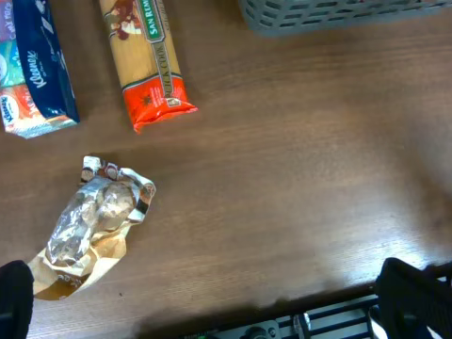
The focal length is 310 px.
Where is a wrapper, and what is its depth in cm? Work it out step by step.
Position in the image: (108, 203)
Edges: (56, 299), (124, 168)
Apparent size = sqrt((124 - 56)^2 + (299 - 168)^2) = 148 px
Actual size ≈ 18.0 cm
Depth = focal length * actual size / apparent size = 310 * 18.0 / 148 = 37.7 cm
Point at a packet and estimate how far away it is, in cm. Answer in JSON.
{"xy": [38, 107], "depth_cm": 35.7}
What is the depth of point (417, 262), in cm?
44.5
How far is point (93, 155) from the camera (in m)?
0.418
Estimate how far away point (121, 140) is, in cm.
42.2
